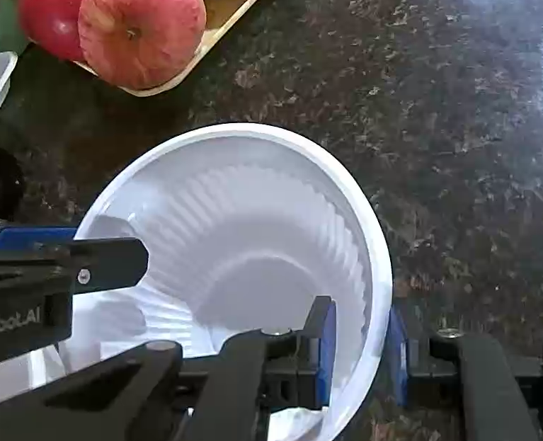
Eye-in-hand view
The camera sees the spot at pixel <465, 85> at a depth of 253 millimeters.
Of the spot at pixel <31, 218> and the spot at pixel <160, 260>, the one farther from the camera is the spot at pixel <31, 218>.
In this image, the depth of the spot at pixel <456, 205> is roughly 228 millimeters.
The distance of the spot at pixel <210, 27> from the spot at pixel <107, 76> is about 77 millimeters.
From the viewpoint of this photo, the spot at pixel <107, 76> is 302 millimeters away.
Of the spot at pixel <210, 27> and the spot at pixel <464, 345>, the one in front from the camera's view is the spot at pixel <464, 345>.
